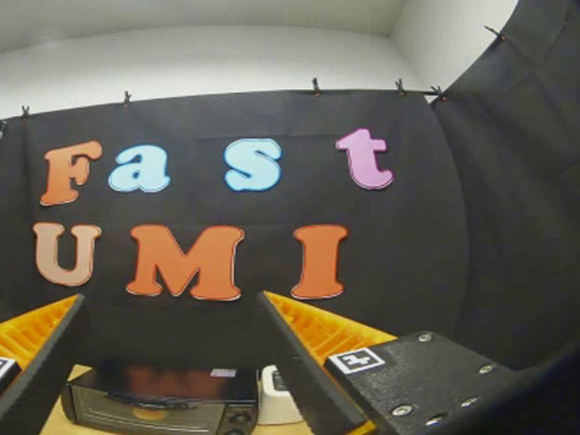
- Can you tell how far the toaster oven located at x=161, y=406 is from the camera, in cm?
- 51.5 cm
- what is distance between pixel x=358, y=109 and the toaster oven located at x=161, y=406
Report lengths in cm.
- 126.8 cm
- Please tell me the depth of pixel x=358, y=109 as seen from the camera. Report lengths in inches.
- 48.1 in
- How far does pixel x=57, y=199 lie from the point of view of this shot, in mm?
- 969 mm
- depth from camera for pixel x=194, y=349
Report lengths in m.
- 0.920 m
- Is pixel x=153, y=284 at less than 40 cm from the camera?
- no
